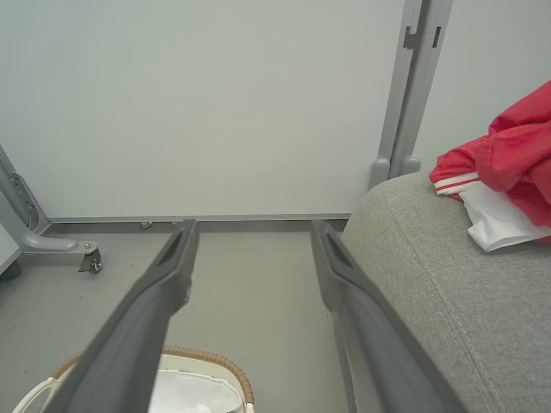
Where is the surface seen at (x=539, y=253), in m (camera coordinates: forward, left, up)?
(0.265, -0.240, -0.043)

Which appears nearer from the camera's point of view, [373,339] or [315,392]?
[373,339]

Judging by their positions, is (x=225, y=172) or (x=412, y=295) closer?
(x=412, y=295)

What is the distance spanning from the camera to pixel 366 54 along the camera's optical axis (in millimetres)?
600

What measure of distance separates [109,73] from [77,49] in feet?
0.259

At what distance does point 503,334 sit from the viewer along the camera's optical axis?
0.715ft

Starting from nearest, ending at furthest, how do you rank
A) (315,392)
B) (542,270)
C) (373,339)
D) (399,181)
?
(373,339) → (542,270) → (399,181) → (315,392)

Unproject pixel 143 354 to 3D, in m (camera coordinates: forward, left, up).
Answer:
(0.061, 0.031, -0.035)

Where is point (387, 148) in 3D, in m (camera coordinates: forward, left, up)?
(0.707, -0.267, 0.138)

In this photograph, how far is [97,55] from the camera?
0.587 metres

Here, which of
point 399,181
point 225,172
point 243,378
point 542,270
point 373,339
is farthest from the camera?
point 225,172

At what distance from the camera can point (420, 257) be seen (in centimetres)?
30.6

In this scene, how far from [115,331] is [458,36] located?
74.2cm

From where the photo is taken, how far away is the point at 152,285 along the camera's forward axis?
0.076 metres

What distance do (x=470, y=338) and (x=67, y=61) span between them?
84.2 centimetres

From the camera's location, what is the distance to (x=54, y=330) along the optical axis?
594mm

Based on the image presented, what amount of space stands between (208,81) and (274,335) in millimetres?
580

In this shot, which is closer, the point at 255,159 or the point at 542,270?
the point at 542,270

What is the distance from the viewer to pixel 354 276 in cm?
8.3

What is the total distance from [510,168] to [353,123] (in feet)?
1.490

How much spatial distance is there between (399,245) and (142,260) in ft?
2.352

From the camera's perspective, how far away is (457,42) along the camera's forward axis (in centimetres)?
58.8

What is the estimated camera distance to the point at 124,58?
1.947ft
